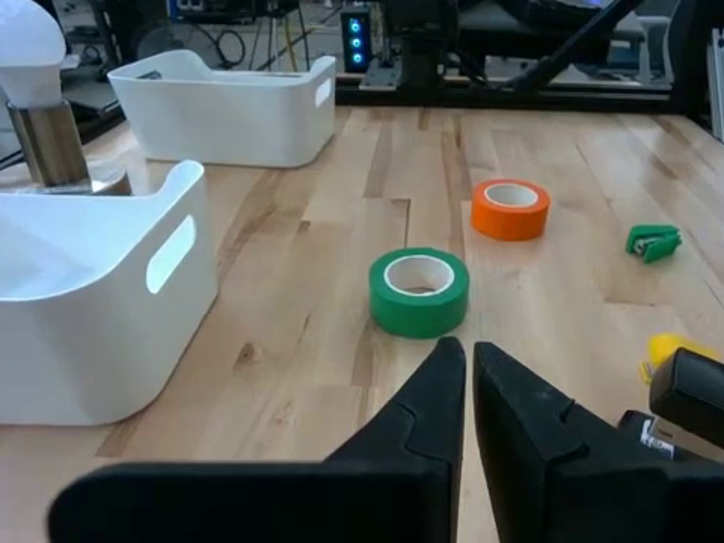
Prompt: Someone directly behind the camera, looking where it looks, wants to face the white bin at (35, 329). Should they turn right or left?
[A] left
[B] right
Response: [A]

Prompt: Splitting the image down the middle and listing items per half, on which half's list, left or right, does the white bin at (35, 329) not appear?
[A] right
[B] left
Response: [A]

